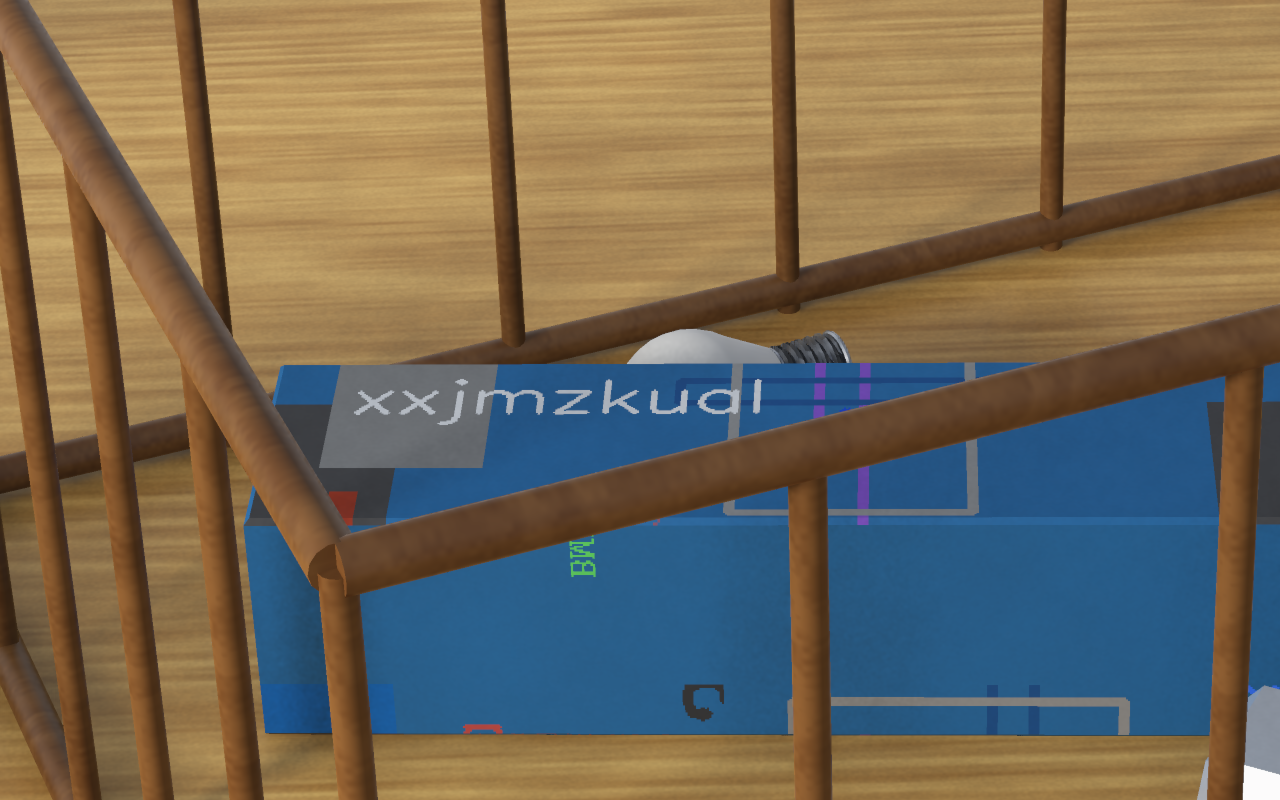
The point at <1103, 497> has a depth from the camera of 61 centimetres.
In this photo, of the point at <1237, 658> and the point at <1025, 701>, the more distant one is the point at <1025, 701>.
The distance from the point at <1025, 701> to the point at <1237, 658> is 16 centimetres.
